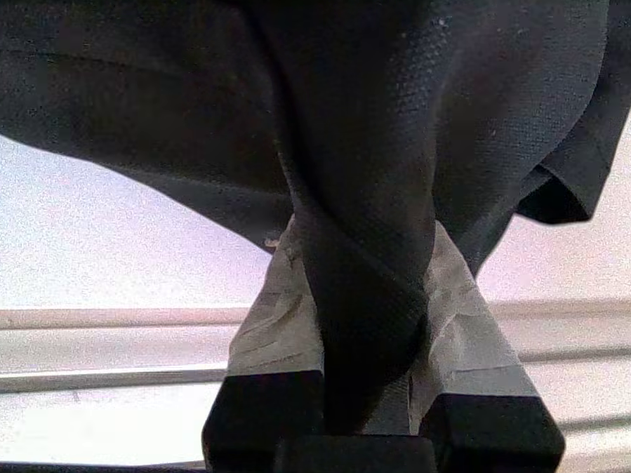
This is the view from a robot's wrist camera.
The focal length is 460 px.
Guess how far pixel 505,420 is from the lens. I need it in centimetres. 7.3 centimetres
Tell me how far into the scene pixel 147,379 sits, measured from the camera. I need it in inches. 7.2 inches
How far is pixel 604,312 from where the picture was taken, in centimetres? 24.1 centimetres
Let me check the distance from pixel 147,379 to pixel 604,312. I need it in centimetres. 23.1 centimetres
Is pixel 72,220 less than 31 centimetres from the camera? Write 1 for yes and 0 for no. 1
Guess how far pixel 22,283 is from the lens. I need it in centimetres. 17.4 centimetres
